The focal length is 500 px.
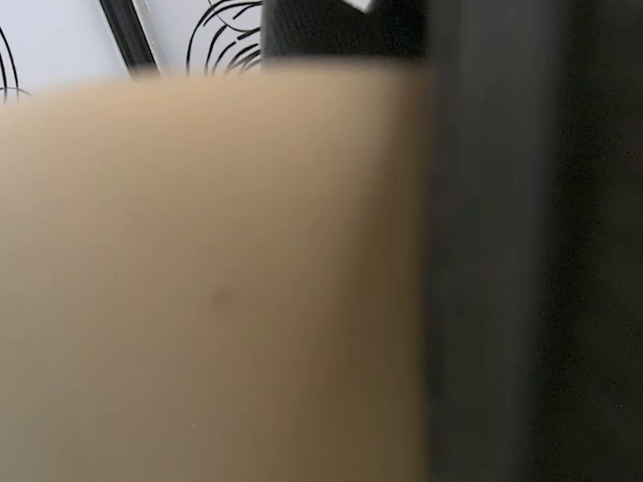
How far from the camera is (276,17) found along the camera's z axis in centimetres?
11.3

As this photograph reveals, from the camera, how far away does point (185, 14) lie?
709 mm

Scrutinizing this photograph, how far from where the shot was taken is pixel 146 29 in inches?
29.50

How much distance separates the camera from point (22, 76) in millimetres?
637

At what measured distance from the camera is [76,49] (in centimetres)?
69.6

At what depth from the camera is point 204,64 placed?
2.432 ft

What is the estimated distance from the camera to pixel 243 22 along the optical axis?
681 millimetres
